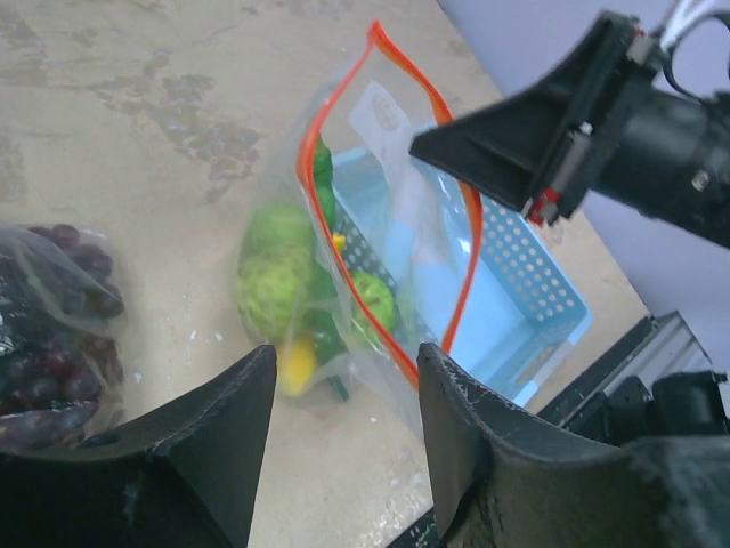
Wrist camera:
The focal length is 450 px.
In this image, the depth of the bumpy lime-green round fruit near (373, 290) is roughly 38 centimetres.
For alignment with the bumpy lime-green round fruit near (373, 290), the direction of travel is right.
